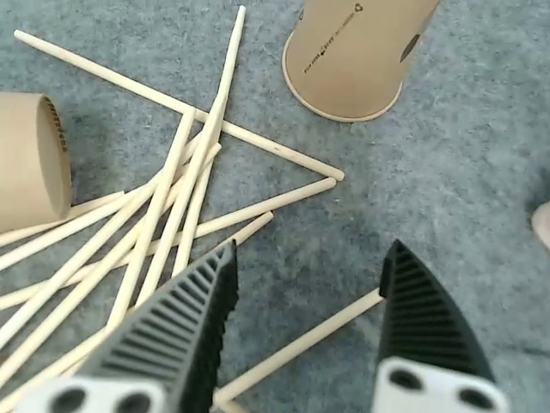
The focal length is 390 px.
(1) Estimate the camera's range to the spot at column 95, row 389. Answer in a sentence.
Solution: Measured from the camera, the spot at column 95, row 389 is 71 millimeters away.
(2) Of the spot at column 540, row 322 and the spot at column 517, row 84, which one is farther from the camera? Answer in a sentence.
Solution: Checking the spot at column 517, row 84 against the spot at column 540, row 322, the farther from the camera turns out to be the spot at column 517, row 84.
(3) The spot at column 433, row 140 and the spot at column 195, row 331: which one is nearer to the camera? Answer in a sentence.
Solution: When the spot at column 433, row 140 and the spot at column 195, row 331 are compared by distance to the camera, the closer is the spot at column 195, row 331.
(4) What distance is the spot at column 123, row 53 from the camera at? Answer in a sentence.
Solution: The spot at column 123, row 53 lies at roughly 182 millimeters from the camera.
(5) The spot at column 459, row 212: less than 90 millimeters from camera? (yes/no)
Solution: No
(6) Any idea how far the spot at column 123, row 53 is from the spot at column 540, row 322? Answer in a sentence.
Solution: The spot at column 123, row 53 and the spot at column 540, row 322 are 224 millimeters apart.
